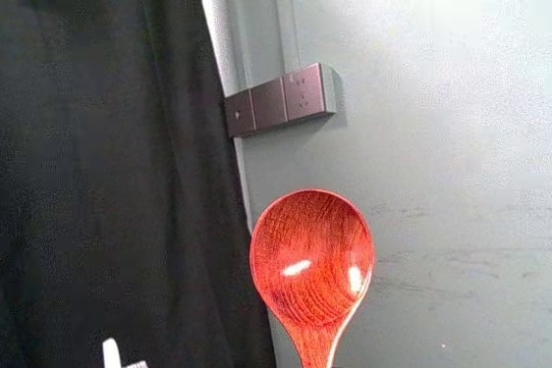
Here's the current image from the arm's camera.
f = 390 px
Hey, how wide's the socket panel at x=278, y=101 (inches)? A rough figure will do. Around 3 in across.
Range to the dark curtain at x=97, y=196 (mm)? 765 mm from the camera.
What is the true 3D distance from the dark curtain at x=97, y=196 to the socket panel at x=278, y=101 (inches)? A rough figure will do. Roughly 16 in in a straight line.
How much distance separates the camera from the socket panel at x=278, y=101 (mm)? About 748 mm.
